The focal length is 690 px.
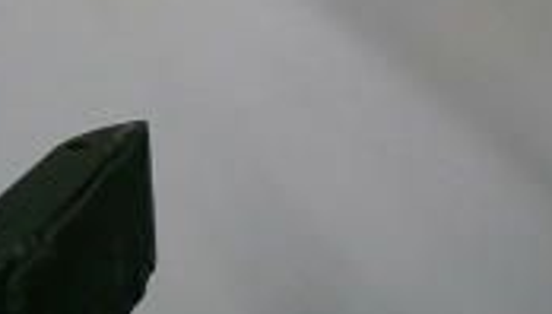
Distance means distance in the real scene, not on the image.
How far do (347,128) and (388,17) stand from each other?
4.5 centimetres

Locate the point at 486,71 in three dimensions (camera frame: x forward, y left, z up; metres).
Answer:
(0.201, -0.064, 0.026)

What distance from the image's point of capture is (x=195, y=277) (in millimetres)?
178

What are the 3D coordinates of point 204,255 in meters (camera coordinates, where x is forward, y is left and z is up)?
(0.181, 0.017, -0.025)

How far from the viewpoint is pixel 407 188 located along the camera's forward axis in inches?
7.23

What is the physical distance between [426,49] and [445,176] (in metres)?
0.046

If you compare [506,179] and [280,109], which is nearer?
[506,179]

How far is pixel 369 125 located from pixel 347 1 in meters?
0.050

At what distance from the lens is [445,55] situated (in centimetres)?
20.6

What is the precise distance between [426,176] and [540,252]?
35 mm

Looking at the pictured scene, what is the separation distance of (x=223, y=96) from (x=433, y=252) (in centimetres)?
7.7

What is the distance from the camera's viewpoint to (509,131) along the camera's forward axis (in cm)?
18.9

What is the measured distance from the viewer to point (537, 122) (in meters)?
0.190

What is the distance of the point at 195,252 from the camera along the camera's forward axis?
18.1 cm

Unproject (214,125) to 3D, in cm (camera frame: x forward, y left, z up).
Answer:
(20.2, 1.7, 0.9)

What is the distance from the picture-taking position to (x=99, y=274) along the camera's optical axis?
0.275 feet

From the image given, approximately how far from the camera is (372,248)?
0.176 m

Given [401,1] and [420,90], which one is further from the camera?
[401,1]

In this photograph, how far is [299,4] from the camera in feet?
0.737

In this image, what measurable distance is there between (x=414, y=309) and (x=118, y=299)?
0.095 metres

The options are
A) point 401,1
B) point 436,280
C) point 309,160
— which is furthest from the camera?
point 401,1

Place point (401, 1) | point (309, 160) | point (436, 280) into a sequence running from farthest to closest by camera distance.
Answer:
point (401, 1) > point (309, 160) > point (436, 280)

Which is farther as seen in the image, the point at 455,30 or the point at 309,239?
the point at 455,30
